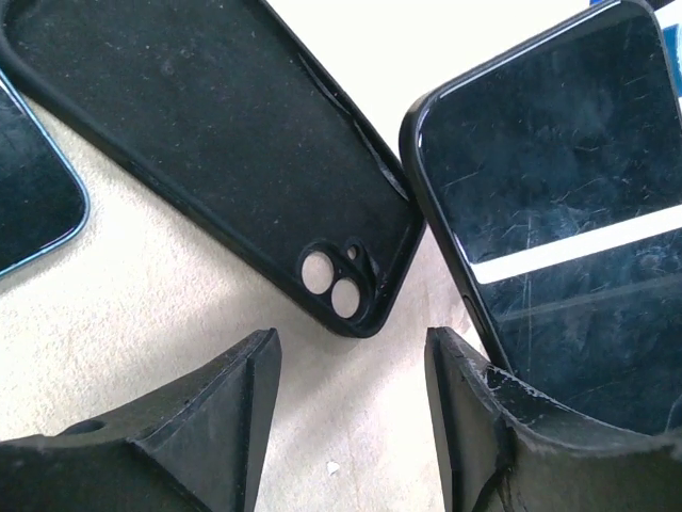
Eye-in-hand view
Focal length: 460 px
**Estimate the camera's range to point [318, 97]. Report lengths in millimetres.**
~181 millimetres.

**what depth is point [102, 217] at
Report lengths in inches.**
~5.2 inches.

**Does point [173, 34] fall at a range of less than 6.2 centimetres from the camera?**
No.

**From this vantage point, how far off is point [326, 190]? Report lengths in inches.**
~7.1 inches.

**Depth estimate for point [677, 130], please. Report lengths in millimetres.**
~100 millimetres.

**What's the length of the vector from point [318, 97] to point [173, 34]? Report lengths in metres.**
~0.056 metres.

